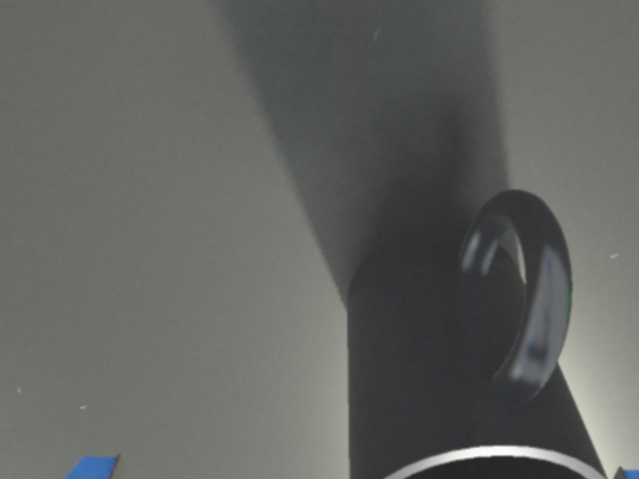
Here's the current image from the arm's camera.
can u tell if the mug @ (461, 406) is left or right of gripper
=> right
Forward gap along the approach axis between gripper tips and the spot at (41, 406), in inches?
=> about 3.7 in
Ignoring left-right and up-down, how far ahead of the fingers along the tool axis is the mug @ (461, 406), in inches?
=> about 0.8 in
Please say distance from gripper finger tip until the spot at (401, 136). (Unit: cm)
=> about 10.3 cm
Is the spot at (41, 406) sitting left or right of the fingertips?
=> left
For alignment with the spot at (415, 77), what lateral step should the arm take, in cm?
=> right 1.4 cm
